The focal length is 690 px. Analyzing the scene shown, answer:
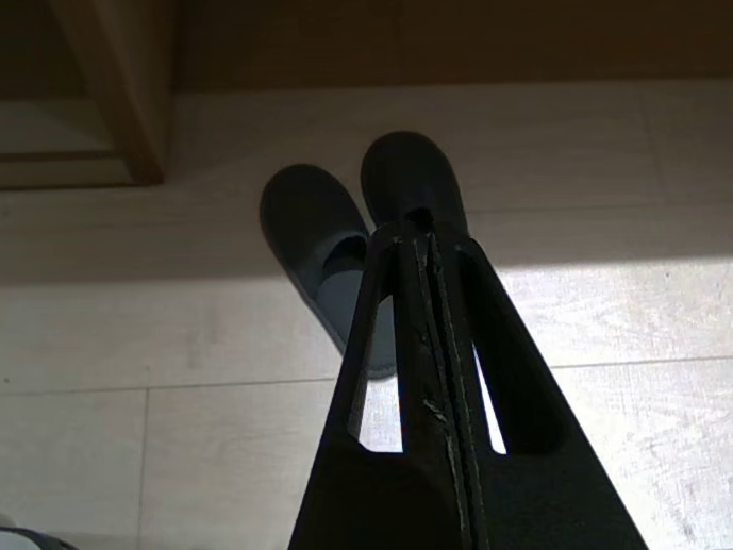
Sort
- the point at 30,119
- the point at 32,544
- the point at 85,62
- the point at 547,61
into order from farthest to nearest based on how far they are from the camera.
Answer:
the point at 547,61, the point at 30,119, the point at 85,62, the point at 32,544

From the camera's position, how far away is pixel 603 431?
0.71m

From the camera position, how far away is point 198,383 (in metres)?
0.72

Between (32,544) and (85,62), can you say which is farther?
(85,62)

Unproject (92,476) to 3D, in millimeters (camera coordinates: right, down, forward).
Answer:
(-273, 200, 683)

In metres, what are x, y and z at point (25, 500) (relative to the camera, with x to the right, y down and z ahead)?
(-0.335, 0.221, 0.671)

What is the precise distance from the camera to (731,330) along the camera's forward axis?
0.76m

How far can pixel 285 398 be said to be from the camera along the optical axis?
0.72 metres

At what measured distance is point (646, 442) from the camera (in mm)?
711

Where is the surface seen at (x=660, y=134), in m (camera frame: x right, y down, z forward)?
(0.373, -0.179, 0.863)

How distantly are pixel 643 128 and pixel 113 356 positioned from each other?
69.5 centimetres

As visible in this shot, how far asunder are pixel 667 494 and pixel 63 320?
661mm

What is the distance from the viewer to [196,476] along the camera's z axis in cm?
68.6

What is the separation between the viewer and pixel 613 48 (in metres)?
0.92

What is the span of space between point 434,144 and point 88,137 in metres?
0.40

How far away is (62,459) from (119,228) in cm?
26.1

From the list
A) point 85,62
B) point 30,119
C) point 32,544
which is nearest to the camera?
point 32,544

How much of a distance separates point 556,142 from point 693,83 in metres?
0.22

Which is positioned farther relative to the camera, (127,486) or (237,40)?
(237,40)

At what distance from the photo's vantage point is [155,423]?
27.79 inches

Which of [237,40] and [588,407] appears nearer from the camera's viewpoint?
[588,407]

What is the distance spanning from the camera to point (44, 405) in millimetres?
709

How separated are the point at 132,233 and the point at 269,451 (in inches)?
11.75
